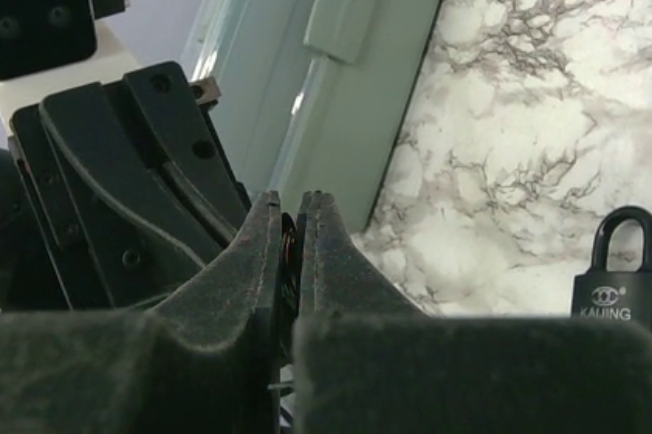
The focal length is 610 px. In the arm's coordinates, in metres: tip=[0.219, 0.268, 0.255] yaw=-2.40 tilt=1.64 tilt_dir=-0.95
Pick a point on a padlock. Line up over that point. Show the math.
Padlock: pixel (638, 296)
Spot straight below the gripper: right of the picture
Gap right in the picture ≈ -0.050 m
Gap up in the picture ≈ 0.070 m
Picture right, in the arm's axes = (cos(yaw), sin(yaw)) = (cos(-2.40), sin(-2.40)) = (-0.737, -0.675)
Picture up, in the arm's axes = (-sin(yaw), cos(yaw)) = (0.675, -0.737)
Move = gap right × picture right + gap up × picture up = -0.050 × (-0.737, -0.675) + 0.070 × (0.675, -0.737) = (0.084, -0.018) m
Target = tip + move = (0.219, 0.268) + (0.084, -0.018) = (0.303, 0.250) m
Length of the move = √(0.084² + (-0.018)²) = 0.086 m
Already lined up (within 0.02 m)? 0.086 ≥ 0.02, so no
